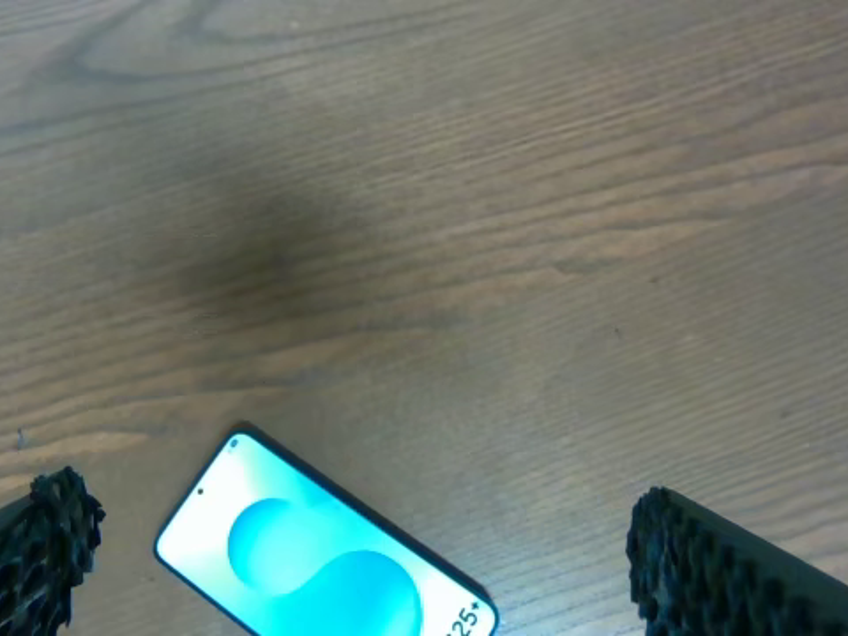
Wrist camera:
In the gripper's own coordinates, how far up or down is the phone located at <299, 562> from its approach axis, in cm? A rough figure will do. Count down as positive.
15
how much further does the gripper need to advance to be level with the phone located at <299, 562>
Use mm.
124
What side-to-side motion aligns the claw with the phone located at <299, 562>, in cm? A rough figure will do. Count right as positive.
-3
